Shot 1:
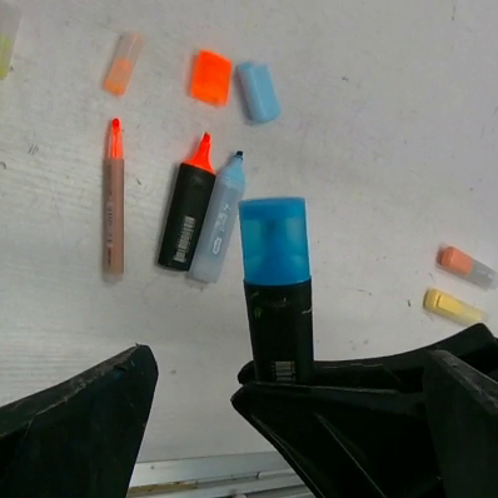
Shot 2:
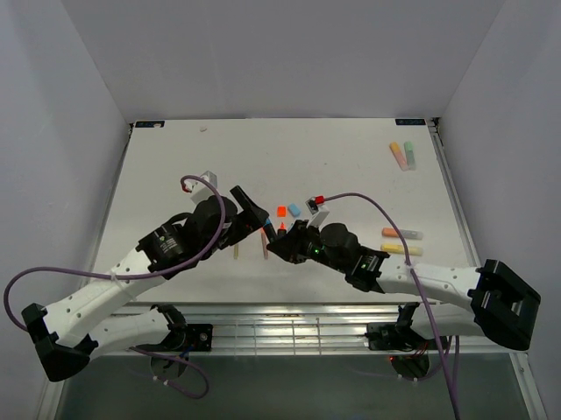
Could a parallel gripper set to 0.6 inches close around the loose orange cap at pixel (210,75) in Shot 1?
no
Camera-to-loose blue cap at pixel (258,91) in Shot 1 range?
It's 14.5 inches away.
